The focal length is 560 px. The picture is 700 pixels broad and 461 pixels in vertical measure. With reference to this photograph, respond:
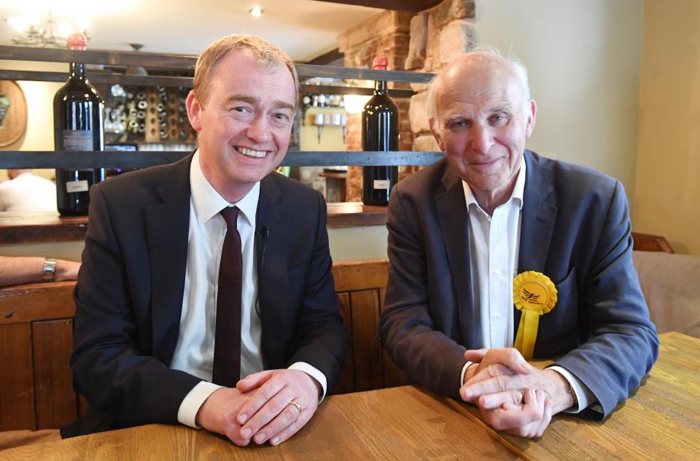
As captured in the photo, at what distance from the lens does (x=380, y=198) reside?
2.25m

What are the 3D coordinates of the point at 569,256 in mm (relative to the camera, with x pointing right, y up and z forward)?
(541, -64, 1388)

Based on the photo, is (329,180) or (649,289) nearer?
(649,289)

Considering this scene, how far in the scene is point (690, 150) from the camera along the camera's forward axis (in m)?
2.88

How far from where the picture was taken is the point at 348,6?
181 inches

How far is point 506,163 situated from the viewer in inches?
55.2

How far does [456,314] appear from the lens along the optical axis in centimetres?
145

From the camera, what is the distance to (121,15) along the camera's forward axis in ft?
17.7

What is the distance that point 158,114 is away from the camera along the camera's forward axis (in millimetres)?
8352

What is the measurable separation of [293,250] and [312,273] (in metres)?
0.09

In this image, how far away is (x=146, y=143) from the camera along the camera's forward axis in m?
8.45

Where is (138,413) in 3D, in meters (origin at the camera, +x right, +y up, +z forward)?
(-0.42, -0.36, 1.11)

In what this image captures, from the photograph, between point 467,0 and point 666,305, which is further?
point 467,0

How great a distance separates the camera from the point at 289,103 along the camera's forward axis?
1329 millimetres

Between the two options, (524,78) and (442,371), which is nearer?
(442,371)

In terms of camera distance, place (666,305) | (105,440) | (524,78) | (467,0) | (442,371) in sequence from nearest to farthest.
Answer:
(105,440)
(442,371)
(524,78)
(666,305)
(467,0)

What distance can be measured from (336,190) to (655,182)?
163 inches

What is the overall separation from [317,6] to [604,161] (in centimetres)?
282

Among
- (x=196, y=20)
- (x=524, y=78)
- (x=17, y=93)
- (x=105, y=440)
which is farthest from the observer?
(x=17, y=93)

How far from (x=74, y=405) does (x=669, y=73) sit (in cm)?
316

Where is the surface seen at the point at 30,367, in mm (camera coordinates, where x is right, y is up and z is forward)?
(-798, -342, 1410)

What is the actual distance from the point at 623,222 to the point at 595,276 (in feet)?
0.50

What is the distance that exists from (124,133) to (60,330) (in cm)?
749
